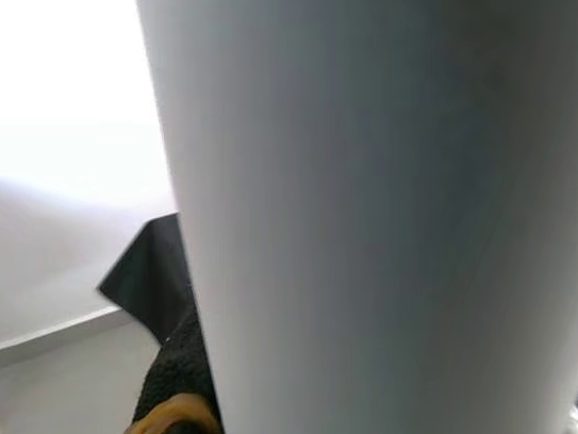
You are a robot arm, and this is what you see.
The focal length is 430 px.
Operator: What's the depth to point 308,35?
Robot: Looks like 1.6 inches.
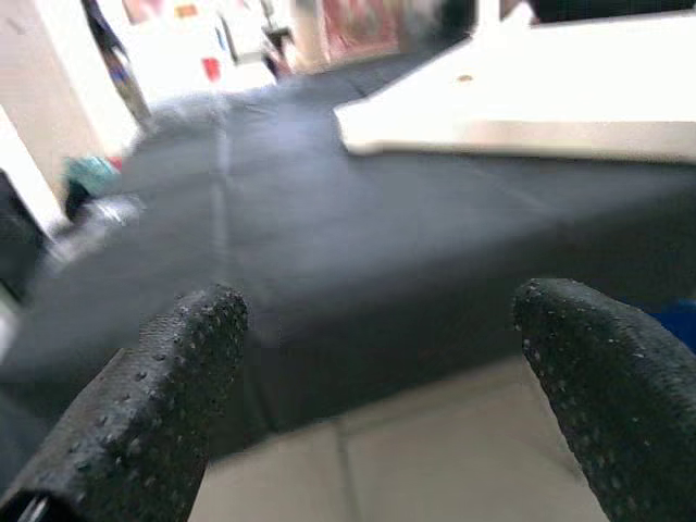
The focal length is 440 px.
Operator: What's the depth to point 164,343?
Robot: Looks like 2.8 inches.
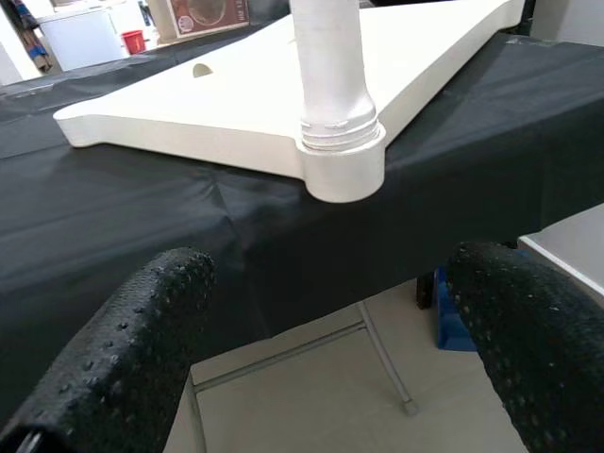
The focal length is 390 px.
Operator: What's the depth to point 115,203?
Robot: Looks like 10.3 inches.
